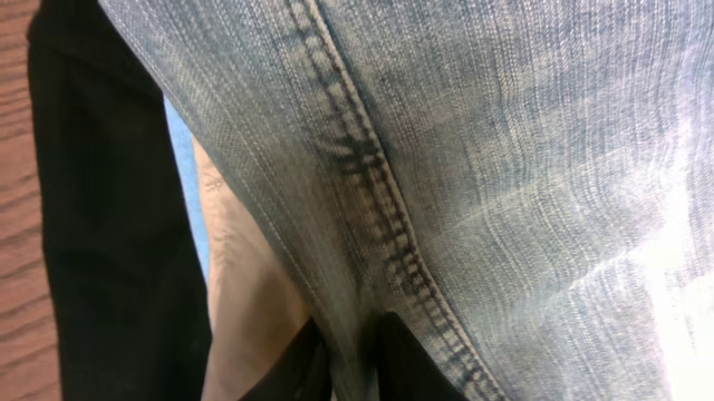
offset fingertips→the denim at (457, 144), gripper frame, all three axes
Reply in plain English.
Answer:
Approximately 2.7 centimeters right, 4.5 centimeters up and 1.9 centimeters forward.
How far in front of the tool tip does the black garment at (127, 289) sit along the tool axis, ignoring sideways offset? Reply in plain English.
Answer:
Approximately 2.6 centimeters.
